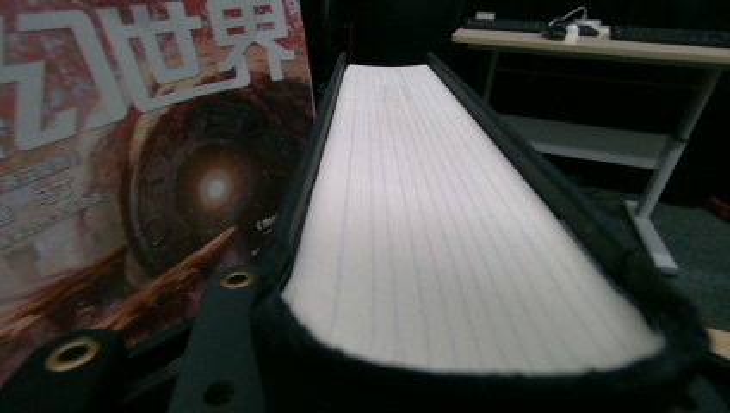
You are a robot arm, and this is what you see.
**Question:** depth of the desk seen at [593, 42]
In cm, please. Reply in plain English.
**Answer:** I'd estimate 116.8 cm.

**Question:** Looking at this photo, would you say the spot at [61, 155] is nearer to the camera than the spot at [610, 129]? (yes/no)
**Answer:** yes

**Question:** In the actual world, the spot at [296, 129] is how far from the desk seen at [593, 42]? In cm, please. Reply in plain English.
**Answer:** 130.7 cm

**Question:** what depth is the spot at [699, 224] at
In cm, please. Reply in plain English.
**Answer:** Roughly 166.7 cm.

**Question:** What distance separates the spot at [55, 154] from the camera? In cm, please. Reply in plain English.
**Answer:** The camera is 13.5 cm from the spot at [55, 154].

**Question:** Camera-wise, the spot at [699, 296] or the spot at [171, 92], which is closer? Reply in plain English.
**Answer:** The spot at [171, 92] is the nearer one.

